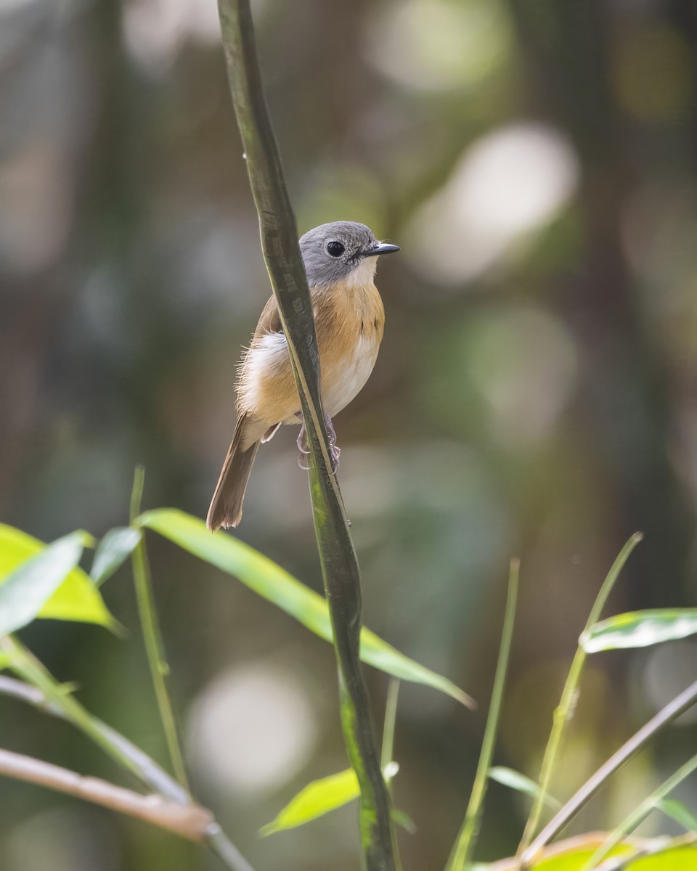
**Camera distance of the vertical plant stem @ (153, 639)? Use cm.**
roughly 48.2 cm

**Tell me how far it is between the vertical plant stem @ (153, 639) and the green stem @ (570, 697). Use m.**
roughly 0.141 m

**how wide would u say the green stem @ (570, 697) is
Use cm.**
roughly 0.5 cm

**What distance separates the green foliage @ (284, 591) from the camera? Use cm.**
roughly 48.3 cm

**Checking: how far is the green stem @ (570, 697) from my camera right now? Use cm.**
roughly 47.0 cm

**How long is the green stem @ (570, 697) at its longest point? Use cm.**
roughly 11.5 cm

